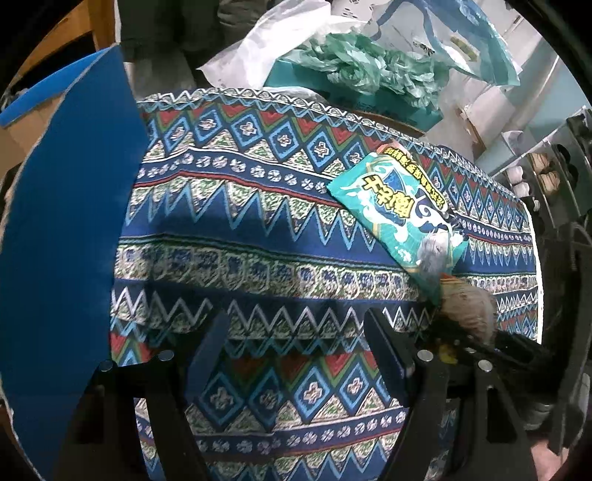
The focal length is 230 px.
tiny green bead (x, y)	Not found
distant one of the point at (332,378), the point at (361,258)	The point at (361,258)
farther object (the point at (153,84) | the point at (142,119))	The point at (153,84)
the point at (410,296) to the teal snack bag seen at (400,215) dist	7.7 cm
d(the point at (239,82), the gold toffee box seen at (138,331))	No gold toffee box visible
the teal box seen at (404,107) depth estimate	31.1 cm
